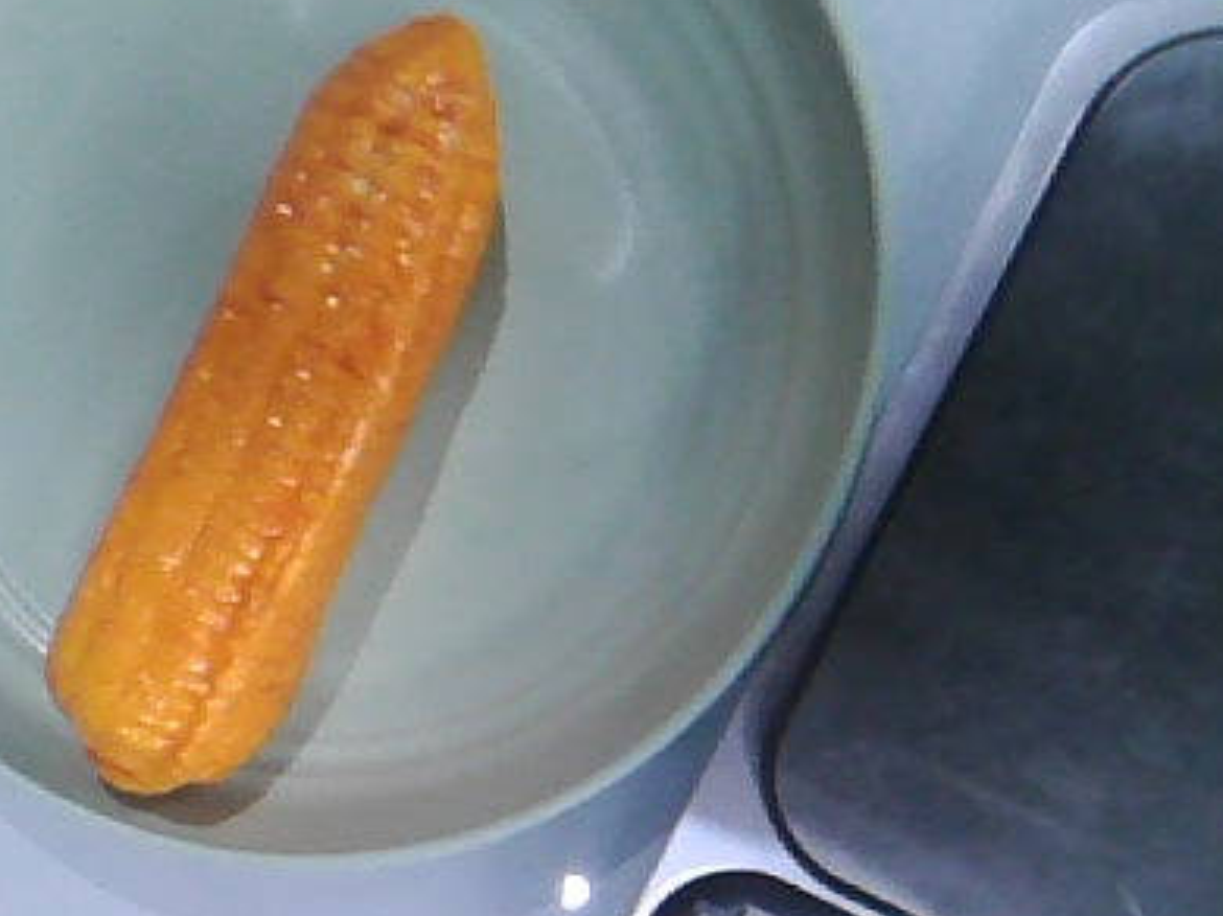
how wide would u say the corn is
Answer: 3.6 centimeters
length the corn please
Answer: 13.8 centimeters
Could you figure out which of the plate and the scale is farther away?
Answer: the plate
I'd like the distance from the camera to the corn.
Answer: 25.2 centimeters
